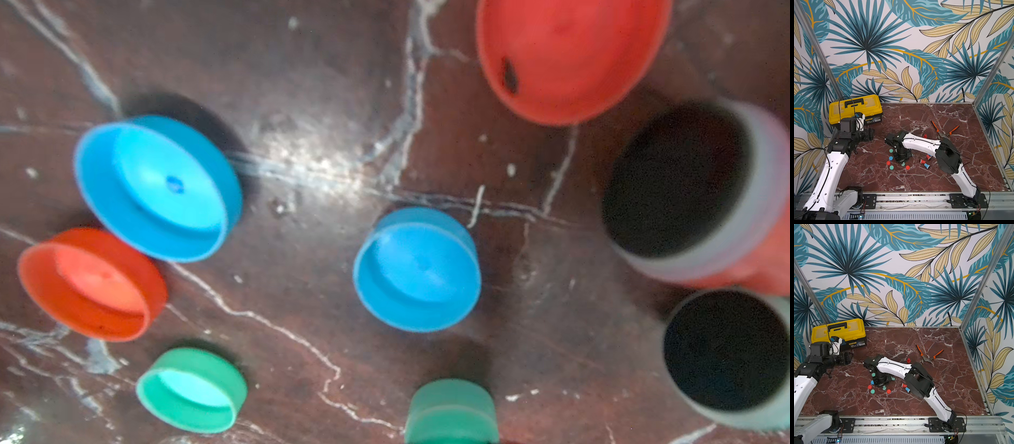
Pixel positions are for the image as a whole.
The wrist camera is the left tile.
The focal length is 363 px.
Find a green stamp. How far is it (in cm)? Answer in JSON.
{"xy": [451, 443], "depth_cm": 8.8}
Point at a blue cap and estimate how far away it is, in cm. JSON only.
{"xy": [418, 269], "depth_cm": 8.2}
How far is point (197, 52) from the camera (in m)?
0.06
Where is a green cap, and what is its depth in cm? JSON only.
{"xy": [192, 389], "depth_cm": 10.9}
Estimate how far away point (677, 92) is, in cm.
6.3
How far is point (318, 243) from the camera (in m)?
0.08
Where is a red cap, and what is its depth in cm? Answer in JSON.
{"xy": [92, 282], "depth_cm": 8.7}
